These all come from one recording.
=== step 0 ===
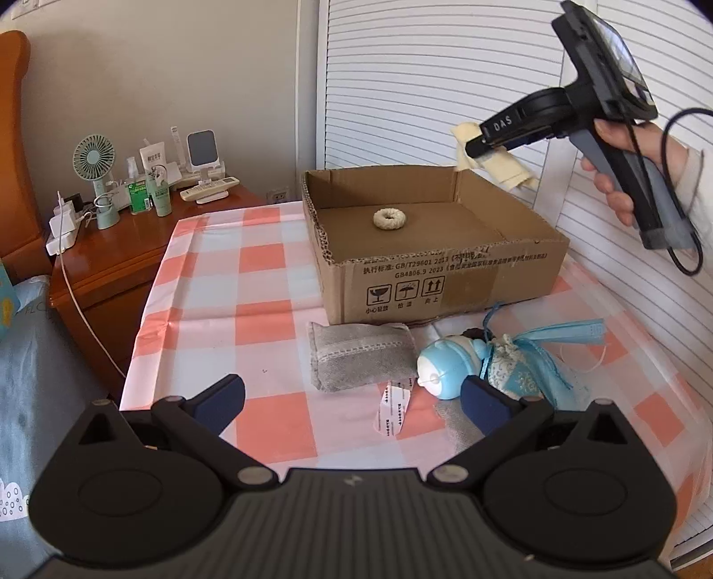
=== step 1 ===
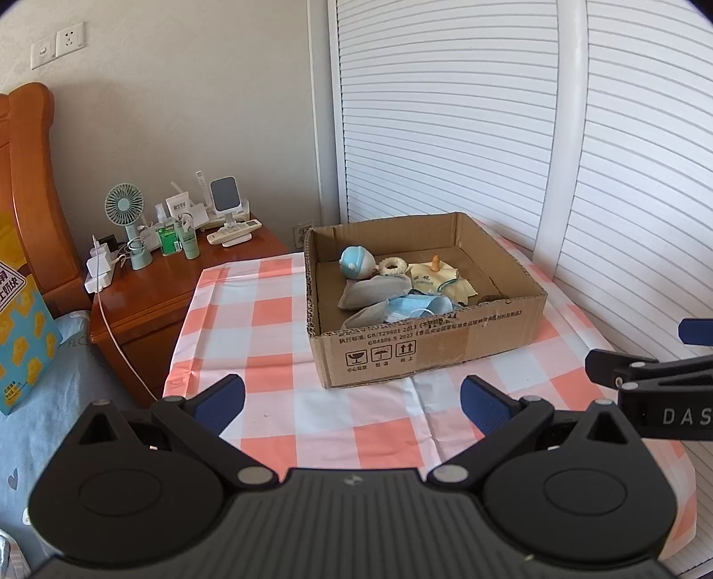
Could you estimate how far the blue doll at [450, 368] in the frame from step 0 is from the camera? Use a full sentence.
The distance from the camera to the blue doll at [450, 368] in the frame from step 0 is 0.217 meters.
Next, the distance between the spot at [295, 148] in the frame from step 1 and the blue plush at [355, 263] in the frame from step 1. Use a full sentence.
The vector from the spot at [295, 148] in the frame from step 1 to the blue plush at [355, 263] in the frame from step 1 has a length of 0.722 meters.
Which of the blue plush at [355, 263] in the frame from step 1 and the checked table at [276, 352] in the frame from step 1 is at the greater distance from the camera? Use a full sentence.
Seen from the camera, of the blue plush at [355, 263] in the frame from step 1 and the checked table at [276, 352] in the frame from step 1 the further one is the blue plush.
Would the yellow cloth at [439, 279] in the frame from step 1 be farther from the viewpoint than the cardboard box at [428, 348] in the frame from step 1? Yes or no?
Yes.
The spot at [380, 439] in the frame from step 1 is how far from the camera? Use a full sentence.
The spot at [380, 439] in the frame from step 1 is at a depth of 0.288 meters.
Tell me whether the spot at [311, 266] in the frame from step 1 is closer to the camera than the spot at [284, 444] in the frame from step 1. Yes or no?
No.
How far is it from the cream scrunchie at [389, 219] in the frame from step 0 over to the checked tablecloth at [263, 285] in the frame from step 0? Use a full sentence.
The distance of the cream scrunchie at [389, 219] in the frame from step 0 from the checked tablecloth at [263, 285] in the frame from step 0 is about 0.177 meters.
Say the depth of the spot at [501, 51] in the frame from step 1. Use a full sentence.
The spot at [501, 51] in the frame from step 1 lies at roughly 0.425 meters from the camera.
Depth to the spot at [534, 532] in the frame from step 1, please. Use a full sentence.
The distance from the camera to the spot at [534, 532] in the frame from step 1 is 0.039 meters.
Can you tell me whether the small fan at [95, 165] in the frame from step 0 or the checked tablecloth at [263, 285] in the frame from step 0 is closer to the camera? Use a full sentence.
For the small fan at [95, 165] in the frame from step 0 versus the checked tablecloth at [263, 285] in the frame from step 0, closer to the camera is the checked tablecloth.
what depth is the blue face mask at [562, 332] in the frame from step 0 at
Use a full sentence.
The blue face mask at [562, 332] in the frame from step 0 sits 0.228 meters from the camera.
